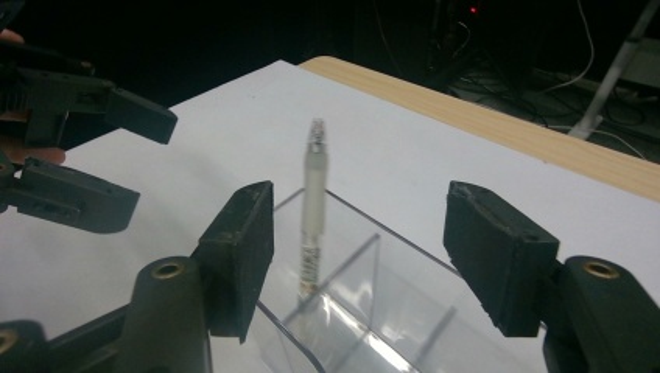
Who's closer to the camera, the point at [455, 69] or the point at [539, 17]? Use a full sentence.
Weighing the point at [455, 69] against the point at [539, 17] for camera distance, the nearer is the point at [539, 17].

Along the viewing direction, how far away is the point at [134, 227]? Round it. Use a full sentence.
The distance from the camera to the point at [134, 227] is 29 centimeters.

Tell me the distance between the point at [592, 160] and the point at [455, 69]. Round it. Use a full sentence.
distance from the point at [592, 160] to the point at [455, 69] is roughly 141 centimeters

Is the point at [136, 212] farther from the camera than the point at [511, 219]? (yes/no)
yes

Which is farther from the spot the photo was taken from, the point at [592, 160] or the point at [240, 288]? Use a full sentence.
Of the point at [592, 160] and the point at [240, 288], the more remote from the camera is the point at [592, 160].

Distance from the point at [136, 212] to the point at [240, 288]? Round it. Use a full sentence.
A straight line from the point at [240, 288] to the point at [136, 212] would be 28 centimeters long.

what is distance between the point at [511, 219] and the point at [539, 17]
Round it. Use a full sentence.
Measured in 3D, the distance from the point at [511, 219] to the point at [539, 17] is 152 centimeters.

